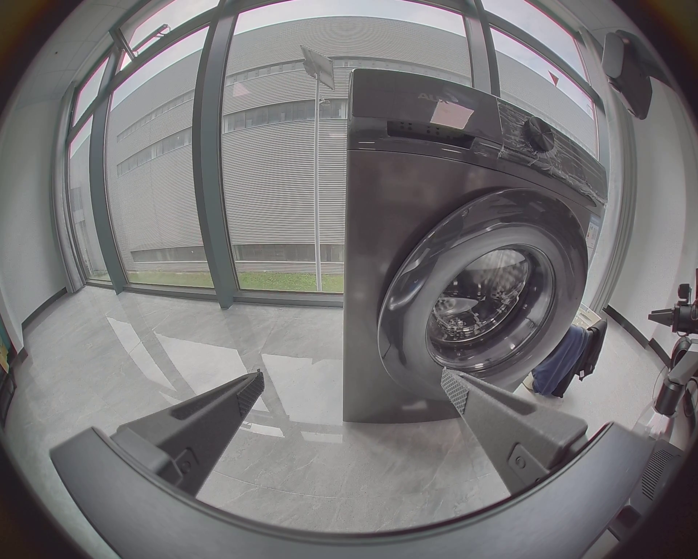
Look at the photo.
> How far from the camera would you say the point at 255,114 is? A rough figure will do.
73 cm
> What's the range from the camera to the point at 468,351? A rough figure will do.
41 cm
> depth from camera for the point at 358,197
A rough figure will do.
24 cm
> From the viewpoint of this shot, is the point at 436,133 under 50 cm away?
yes
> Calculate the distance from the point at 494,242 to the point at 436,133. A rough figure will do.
18 cm
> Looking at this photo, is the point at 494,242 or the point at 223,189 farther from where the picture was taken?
the point at 223,189
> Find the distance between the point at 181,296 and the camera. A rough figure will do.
115 cm
